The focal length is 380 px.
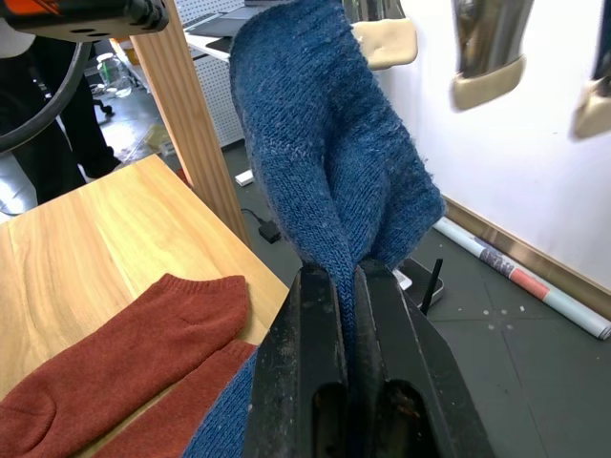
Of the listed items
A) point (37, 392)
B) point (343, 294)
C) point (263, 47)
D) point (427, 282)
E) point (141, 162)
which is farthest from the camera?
point (427, 282)

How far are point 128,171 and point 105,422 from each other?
35.7cm

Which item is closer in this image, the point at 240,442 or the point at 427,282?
the point at 240,442

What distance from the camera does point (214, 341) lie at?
10.53 inches

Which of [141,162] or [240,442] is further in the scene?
[141,162]

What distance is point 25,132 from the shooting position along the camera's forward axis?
16.4 cm

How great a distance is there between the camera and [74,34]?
0.134 meters

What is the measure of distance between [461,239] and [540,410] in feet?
1.564

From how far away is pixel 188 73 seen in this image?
387 mm

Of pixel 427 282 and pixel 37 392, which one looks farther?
pixel 427 282

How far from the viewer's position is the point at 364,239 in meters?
0.099

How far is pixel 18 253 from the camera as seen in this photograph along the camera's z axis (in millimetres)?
404

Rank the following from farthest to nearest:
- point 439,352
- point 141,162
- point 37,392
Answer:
point 141,162 → point 37,392 → point 439,352

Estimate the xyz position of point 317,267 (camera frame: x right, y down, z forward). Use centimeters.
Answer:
(0.3, 1.0, 8.9)

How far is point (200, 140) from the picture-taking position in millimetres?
426

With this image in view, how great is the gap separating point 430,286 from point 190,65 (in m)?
0.721

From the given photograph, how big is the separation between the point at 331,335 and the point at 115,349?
0.875 feet

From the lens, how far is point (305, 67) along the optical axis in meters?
0.105

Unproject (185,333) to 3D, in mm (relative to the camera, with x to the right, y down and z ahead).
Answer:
(-89, 80, 279)

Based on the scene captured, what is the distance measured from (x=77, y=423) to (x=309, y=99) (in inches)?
10.24

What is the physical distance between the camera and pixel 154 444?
22.4cm

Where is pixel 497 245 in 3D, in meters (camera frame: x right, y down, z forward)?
(0.555, 0.052, 1.058)
